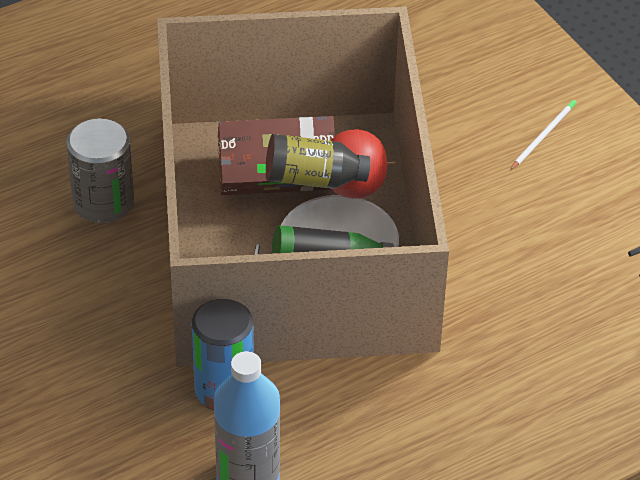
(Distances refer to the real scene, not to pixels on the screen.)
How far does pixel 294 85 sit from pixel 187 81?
5.22 inches

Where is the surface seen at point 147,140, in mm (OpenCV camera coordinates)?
(-214, -124, 2642)

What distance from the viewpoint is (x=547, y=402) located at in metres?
2.371

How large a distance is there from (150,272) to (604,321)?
20.91 inches

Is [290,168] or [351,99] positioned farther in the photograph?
[351,99]

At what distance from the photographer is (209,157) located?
2.620 m

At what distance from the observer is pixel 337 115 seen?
2.673 metres

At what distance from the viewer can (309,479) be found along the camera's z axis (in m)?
2.295

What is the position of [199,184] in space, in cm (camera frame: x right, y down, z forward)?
(-14.7, -6.8, 258.8)

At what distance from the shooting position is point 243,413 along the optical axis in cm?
217.0

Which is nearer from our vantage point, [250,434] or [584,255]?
[250,434]

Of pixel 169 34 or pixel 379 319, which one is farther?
pixel 169 34

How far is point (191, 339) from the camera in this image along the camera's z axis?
2364mm

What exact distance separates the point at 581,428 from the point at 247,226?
1.570 ft

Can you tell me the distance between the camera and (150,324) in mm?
2440

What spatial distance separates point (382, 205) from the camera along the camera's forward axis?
256.9 centimetres

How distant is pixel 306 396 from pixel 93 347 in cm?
25.1

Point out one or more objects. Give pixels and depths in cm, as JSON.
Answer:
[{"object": "bottle", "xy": [313, 162], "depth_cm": 238.5}]
